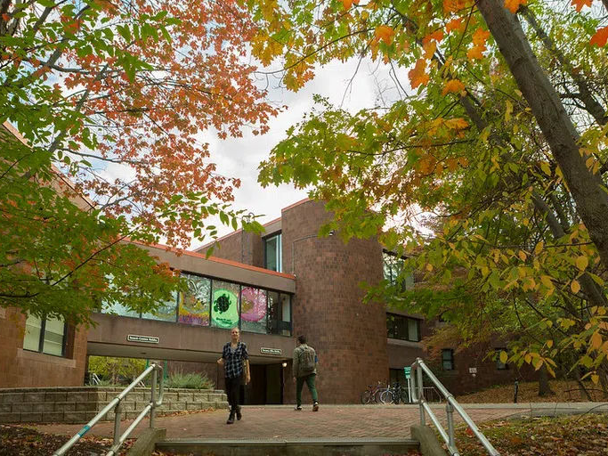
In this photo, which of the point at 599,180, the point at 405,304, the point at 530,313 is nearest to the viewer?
the point at 599,180

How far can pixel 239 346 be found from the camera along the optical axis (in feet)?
33.3

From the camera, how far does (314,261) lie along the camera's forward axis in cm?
2917

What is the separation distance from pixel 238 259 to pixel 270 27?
29.4 metres

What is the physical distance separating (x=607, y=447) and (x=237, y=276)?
21.6m

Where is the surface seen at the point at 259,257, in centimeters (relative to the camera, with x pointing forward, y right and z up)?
(3392, -270, -181)

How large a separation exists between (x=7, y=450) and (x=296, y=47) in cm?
607

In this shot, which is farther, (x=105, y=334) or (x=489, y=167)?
(x=105, y=334)

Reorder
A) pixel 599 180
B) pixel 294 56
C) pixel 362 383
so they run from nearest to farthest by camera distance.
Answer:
pixel 599 180, pixel 294 56, pixel 362 383

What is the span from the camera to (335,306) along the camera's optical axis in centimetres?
2838

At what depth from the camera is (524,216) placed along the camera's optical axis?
647 cm

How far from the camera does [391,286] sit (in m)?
8.48

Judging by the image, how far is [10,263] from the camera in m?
6.38

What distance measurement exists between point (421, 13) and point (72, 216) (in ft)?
13.5

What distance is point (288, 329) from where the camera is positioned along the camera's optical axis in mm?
29146

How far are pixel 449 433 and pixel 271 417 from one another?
19.6ft

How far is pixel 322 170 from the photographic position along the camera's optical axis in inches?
254

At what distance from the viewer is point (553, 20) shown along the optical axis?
8736 mm

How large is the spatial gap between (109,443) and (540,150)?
21.9ft

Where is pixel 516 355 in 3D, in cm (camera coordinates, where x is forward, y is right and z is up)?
(449, 169, -101)

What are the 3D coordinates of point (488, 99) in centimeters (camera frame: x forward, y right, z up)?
(715, 233, 163)

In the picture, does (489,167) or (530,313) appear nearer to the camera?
(489,167)

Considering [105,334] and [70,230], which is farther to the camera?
[105,334]
